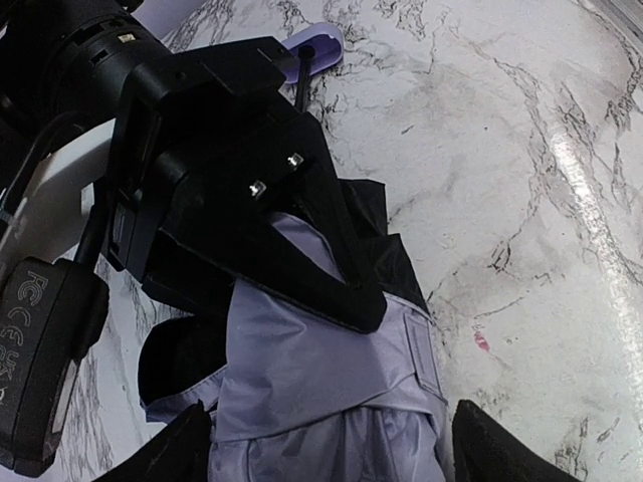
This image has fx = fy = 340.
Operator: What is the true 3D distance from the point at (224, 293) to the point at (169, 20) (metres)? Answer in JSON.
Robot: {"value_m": 0.586}
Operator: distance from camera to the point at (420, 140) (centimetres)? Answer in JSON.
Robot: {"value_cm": 16.6}
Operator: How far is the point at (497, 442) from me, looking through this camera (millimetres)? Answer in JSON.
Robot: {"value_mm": 64}
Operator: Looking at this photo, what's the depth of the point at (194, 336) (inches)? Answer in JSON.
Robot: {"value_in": 5.6}
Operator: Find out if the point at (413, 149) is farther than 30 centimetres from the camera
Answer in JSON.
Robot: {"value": false}
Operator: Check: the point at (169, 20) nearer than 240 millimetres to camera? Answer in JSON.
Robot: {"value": false}
